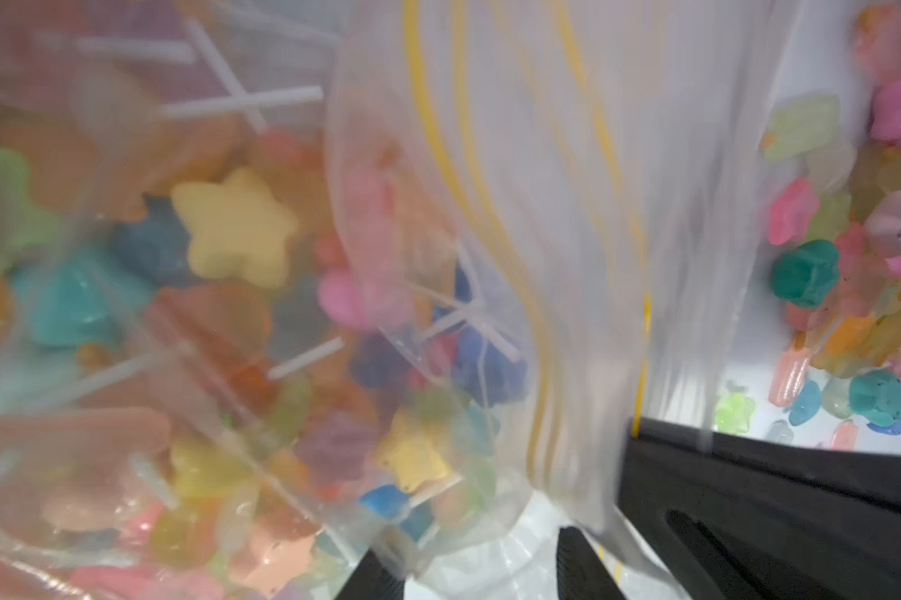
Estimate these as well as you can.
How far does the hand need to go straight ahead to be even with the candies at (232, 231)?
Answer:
0.7 inches
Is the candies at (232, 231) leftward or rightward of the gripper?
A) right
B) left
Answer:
B
